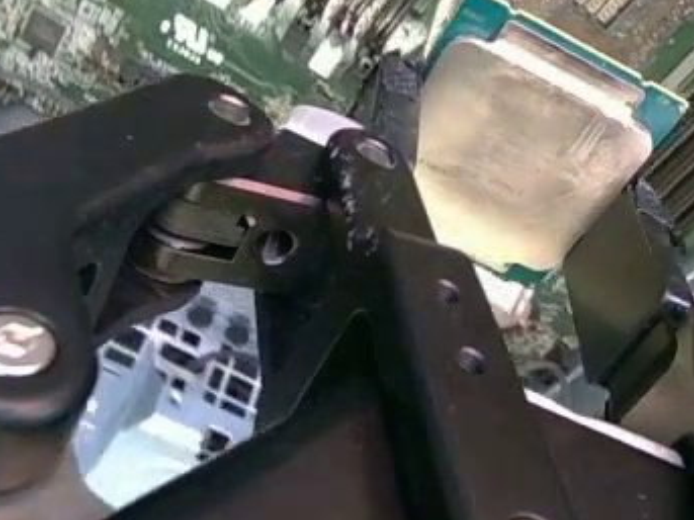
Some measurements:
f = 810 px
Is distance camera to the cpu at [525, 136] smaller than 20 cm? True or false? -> True.
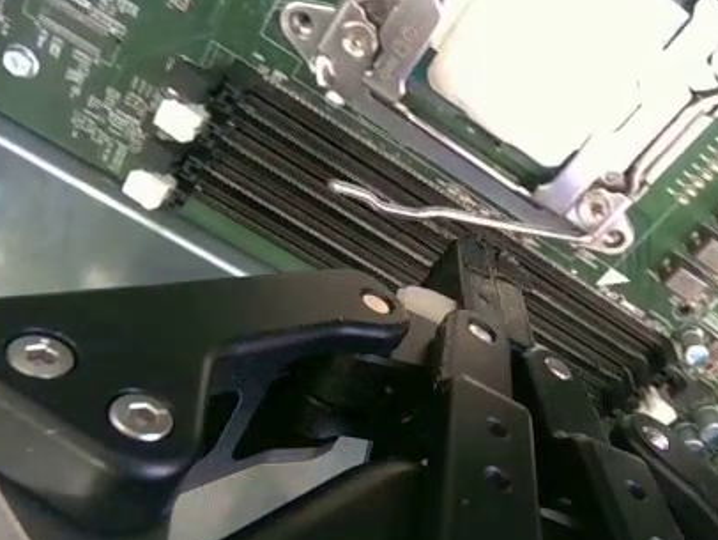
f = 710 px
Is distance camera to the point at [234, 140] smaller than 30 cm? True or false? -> True.
